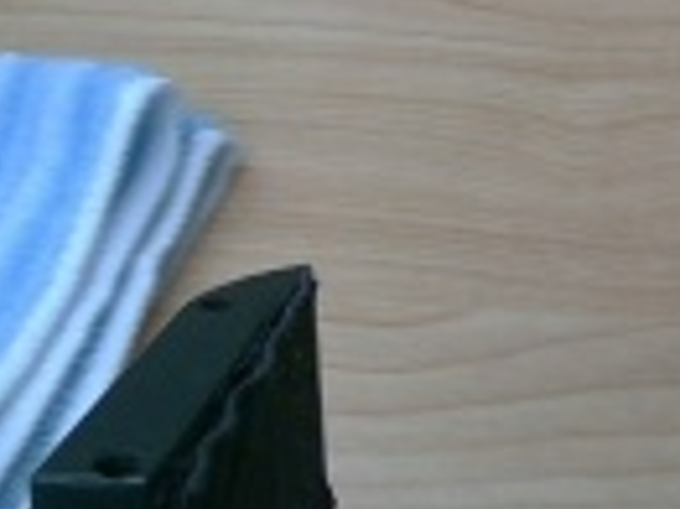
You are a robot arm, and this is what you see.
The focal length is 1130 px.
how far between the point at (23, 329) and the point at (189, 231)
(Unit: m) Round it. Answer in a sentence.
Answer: Measured in 3D, the distance from the point at (23, 329) to the point at (189, 231) is 0.04 metres.
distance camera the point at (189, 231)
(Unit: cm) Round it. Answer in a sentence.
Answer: The distance from the camera to the point at (189, 231) is 22 centimetres.
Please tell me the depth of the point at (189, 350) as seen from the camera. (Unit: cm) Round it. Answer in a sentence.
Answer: In camera coordinates, the point at (189, 350) has a depth of 9 centimetres.
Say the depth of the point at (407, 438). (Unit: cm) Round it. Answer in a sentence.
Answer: Along the camera's viewing axis, the point at (407, 438) is 18 centimetres out.
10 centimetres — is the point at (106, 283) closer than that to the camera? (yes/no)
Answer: No
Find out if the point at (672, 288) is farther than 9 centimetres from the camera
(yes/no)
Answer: Yes
